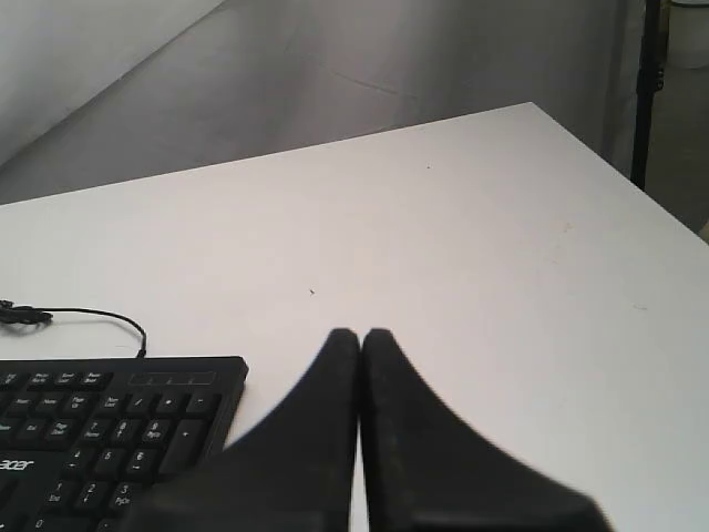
### Is the keyboard @ (112, 426) leftwards compared to the claw?
yes

### How far forward along the tool axis does the keyboard @ (112, 426) sit relative to the gripper's fingertips? Tell me briefly.
Around 171 mm to go.

### What vertical correction in the tool frame aligns the tool tip with the keyboard @ (112, 426)? Tell me briefly.
Target offset 143 mm down.

